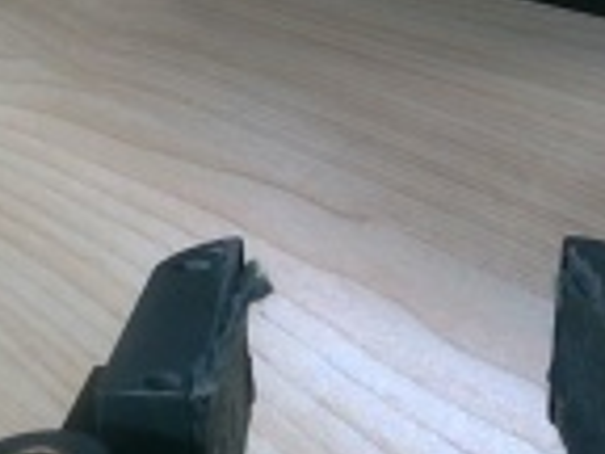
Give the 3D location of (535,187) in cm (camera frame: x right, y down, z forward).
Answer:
(5.6, -0.9, 21.8)

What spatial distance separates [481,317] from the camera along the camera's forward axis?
203 mm

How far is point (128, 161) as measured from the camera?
272 millimetres

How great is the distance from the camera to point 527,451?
0.182 meters

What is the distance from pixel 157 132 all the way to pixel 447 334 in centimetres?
11.7

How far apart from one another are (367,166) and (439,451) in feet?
0.268

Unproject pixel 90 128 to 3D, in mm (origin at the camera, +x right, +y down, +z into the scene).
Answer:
(-66, -30, 287)

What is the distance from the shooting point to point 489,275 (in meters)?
0.208

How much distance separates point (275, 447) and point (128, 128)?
0.121m

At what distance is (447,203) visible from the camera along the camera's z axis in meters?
0.224

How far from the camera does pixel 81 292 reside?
25.0cm

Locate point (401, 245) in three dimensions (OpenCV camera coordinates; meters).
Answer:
(0.024, 0.005, 0.221)

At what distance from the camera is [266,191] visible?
247 mm

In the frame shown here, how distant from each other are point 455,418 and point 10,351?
0.124 m

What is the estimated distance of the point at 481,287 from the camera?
207 millimetres

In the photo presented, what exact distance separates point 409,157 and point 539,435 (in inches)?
3.27

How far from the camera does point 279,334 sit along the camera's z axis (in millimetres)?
219
